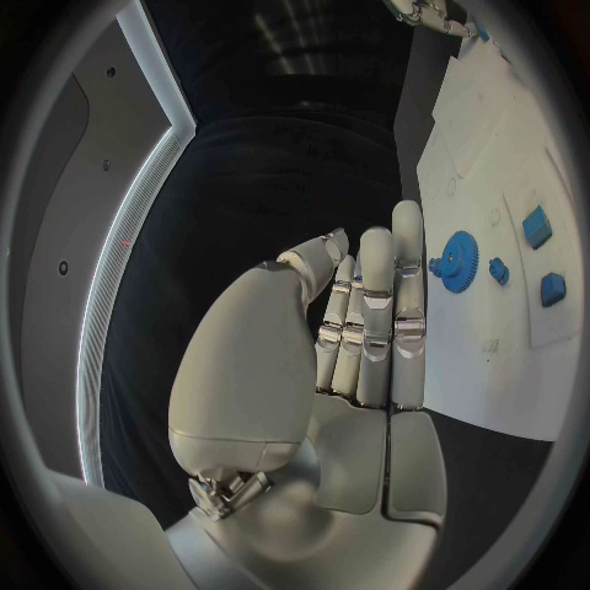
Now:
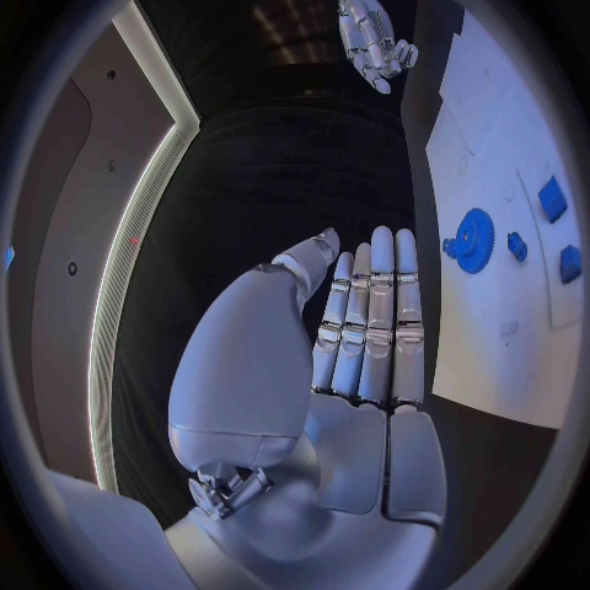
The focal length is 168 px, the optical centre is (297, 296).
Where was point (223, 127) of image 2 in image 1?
[218, 133]
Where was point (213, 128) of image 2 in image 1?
[208, 134]
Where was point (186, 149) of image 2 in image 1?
[181, 153]
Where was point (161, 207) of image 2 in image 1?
[154, 210]
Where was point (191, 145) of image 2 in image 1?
[186, 149]
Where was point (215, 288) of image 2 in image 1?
[206, 295]
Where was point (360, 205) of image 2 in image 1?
[351, 219]
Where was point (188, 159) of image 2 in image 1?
[183, 163]
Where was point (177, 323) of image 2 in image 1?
[167, 329]
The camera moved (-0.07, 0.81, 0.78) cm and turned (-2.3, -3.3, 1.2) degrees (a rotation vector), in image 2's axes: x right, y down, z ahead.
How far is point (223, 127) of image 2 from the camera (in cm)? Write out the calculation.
In image 1: (218, 133)
Lens distortion: too large to triangulate
Estimated depth ~ 97.1 cm
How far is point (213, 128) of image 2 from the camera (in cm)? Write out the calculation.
In image 1: (208, 134)
Lens distortion: too large to triangulate
Estimated depth ~ 100.7 cm
